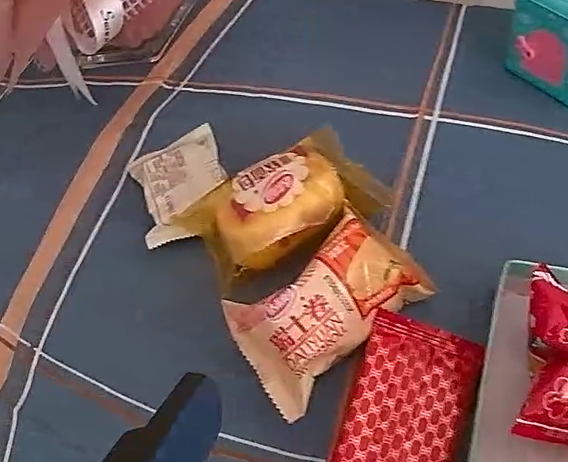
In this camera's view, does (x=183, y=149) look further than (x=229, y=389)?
Yes

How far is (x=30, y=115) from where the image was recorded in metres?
0.40

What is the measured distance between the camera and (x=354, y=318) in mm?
221

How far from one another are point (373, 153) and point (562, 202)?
121 mm

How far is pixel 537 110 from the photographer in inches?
11.86

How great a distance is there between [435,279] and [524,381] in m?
0.07

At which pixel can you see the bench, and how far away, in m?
(565,185), 0.263 m

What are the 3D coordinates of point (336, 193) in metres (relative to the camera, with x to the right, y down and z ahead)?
(0.028, -0.020, 0.256)

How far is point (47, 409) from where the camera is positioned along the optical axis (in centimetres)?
25.0

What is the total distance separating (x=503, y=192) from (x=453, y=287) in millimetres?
71

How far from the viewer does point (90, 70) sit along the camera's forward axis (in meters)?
0.42

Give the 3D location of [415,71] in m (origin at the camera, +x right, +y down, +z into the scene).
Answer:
(0.093, -0.119, 0.337)

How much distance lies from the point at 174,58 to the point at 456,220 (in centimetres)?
27.8

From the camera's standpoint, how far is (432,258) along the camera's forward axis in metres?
0.26

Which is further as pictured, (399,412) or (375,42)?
(375,42)

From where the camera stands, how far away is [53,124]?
0.38 metres

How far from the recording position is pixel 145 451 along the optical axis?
8.0 centimetres

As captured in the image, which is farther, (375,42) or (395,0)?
(395,0)

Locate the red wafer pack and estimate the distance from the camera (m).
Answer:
(396, 443), 0.198 m
